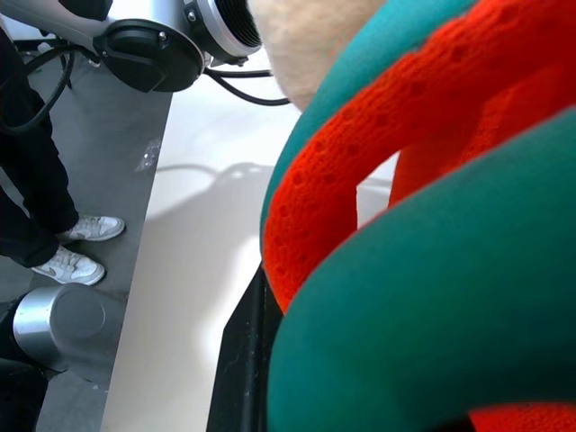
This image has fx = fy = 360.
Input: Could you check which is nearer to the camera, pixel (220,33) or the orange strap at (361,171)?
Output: That's the orange strap at (361,171).
